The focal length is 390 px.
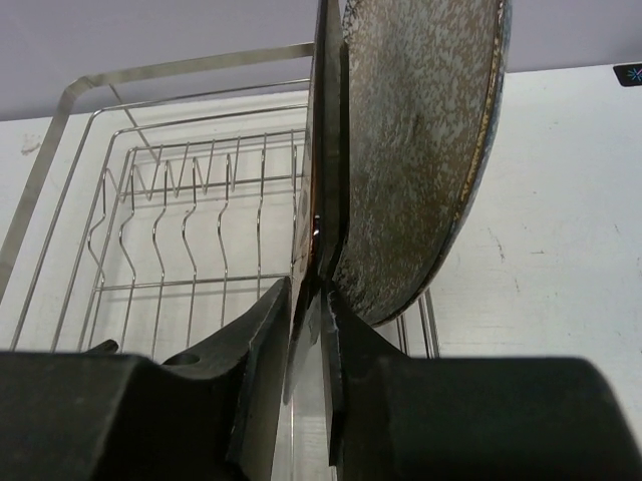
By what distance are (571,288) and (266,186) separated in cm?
30.8

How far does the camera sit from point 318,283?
13.8 centimetres

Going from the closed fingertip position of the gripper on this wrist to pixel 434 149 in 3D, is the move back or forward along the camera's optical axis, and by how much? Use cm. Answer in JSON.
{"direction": "forward", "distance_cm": 4.2}

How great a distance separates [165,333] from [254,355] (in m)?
0.324

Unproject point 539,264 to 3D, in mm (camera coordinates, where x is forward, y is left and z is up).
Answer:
(350, -195, -16)

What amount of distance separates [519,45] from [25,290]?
23.45 inches

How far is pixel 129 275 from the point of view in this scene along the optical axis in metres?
0.402

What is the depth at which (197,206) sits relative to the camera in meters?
0.429

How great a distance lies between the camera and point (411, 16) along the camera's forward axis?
22.9 centimetres

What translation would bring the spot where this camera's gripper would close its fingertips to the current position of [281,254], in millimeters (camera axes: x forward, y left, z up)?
(239, 33, 9)

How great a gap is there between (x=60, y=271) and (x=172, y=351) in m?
0.167

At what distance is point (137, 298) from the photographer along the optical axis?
15.30 inches

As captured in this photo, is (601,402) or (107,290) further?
(107,290)

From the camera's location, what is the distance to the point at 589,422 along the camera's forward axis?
0.103ft

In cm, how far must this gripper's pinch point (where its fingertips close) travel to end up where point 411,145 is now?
11.5

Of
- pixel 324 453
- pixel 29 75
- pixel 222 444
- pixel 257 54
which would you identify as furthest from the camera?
pixel 29 75

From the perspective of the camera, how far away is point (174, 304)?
0.380 m

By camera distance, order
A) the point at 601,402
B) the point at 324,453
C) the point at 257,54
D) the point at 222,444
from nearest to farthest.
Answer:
the point at 601,402 → the point at 222,444 → the point at 324,453 → the point at 257,54

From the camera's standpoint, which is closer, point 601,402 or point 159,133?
point 601,402

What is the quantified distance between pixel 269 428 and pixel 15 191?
540mm

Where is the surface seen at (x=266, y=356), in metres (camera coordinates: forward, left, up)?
(0.087, 0.012, -0.024)

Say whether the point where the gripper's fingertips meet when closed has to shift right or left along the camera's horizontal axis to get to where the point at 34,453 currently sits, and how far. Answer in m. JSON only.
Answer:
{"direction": "left", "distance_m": 0.016}

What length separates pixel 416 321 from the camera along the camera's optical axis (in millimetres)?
343

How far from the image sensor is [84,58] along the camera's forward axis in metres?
0.461

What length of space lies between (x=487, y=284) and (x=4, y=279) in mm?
389

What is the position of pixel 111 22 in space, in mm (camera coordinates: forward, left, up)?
(419, 226, 242)

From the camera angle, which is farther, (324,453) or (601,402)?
(324,453)
